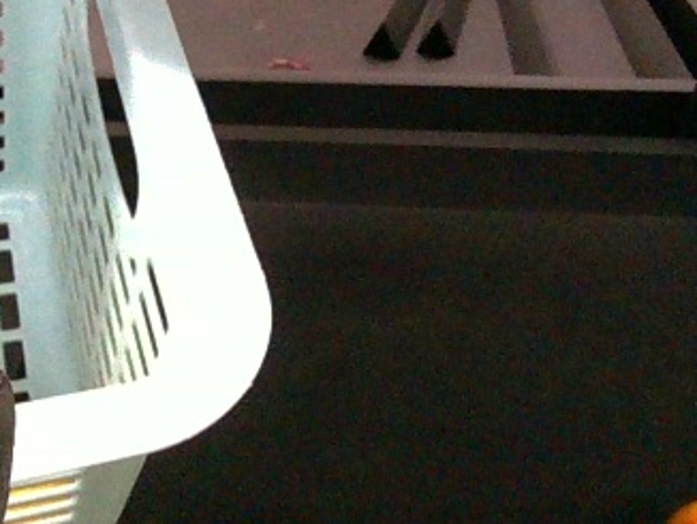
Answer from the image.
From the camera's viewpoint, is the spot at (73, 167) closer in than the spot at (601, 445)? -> Yes.
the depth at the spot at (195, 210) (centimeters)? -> 21.4
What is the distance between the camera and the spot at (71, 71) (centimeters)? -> 35.0
